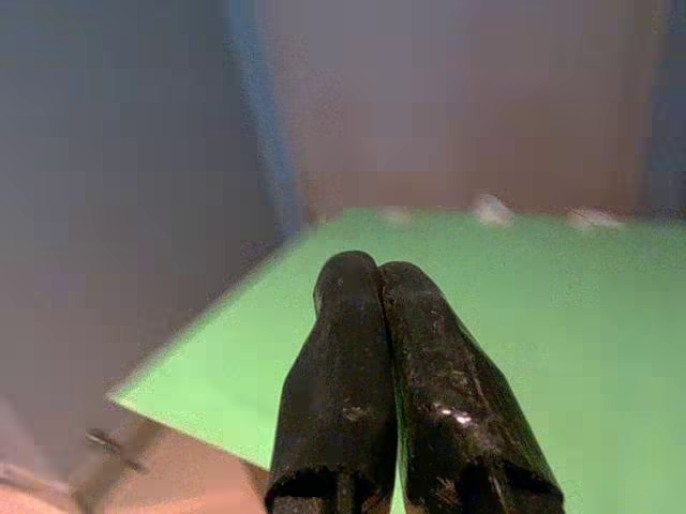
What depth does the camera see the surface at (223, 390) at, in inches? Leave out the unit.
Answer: 14.4
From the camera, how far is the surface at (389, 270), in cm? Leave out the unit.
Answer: 9.0
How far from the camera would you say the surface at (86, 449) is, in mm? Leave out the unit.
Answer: 862
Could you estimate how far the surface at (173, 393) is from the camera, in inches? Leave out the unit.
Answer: 14.6
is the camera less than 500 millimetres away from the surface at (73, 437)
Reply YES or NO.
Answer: NO
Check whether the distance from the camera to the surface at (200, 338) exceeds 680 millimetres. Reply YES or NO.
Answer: NO
